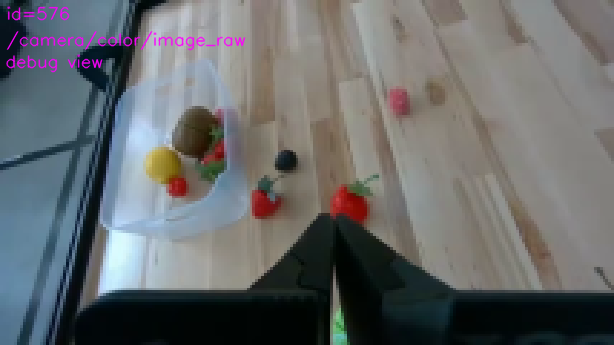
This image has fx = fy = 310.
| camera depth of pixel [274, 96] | 17 inches |
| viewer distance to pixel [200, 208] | 12 inches |
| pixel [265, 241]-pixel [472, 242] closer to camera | pixel [472, 242] |
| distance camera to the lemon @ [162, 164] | 15 inches |
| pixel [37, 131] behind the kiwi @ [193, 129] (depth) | 70 inches |
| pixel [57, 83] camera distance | 94 inches |
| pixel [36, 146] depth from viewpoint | 83 inches |
